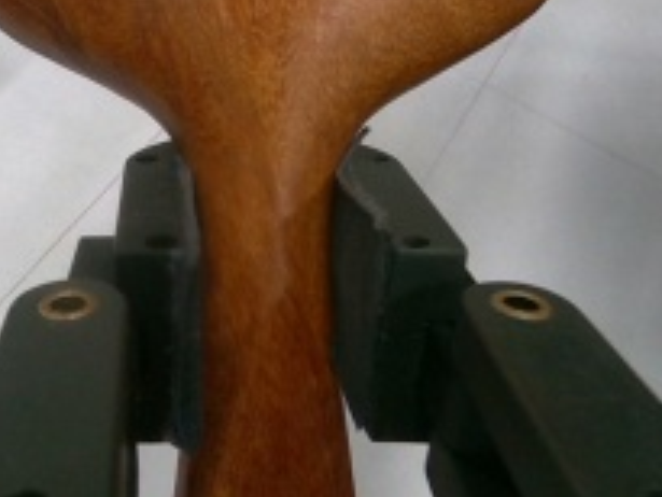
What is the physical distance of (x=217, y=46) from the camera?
0.286 feet

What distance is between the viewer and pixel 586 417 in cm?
6.6

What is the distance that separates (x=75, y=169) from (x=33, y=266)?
0.041 metres

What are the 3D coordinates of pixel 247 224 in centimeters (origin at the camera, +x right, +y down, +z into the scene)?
(-1.1, -0.3, 9.1)

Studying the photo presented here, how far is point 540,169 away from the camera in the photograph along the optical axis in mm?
295

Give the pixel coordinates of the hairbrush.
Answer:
[272, 285]

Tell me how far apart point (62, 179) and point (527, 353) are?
0.198m

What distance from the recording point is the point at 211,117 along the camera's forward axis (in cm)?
9.0

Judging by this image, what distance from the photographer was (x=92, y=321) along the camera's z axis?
7.2cm

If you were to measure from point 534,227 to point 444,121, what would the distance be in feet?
0.183

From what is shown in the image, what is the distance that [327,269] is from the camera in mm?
97

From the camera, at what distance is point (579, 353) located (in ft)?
0.251

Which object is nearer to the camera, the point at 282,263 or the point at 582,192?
the point at 282,263

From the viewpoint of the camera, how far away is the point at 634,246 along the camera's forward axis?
0.939 feet

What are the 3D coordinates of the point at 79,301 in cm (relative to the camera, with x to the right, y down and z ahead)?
(-2.9, 0.6, 7.7)

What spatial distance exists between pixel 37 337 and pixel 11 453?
0.017 m

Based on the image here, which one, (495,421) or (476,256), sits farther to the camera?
(476,256)

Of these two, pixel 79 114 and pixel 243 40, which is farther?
pixel 79 114
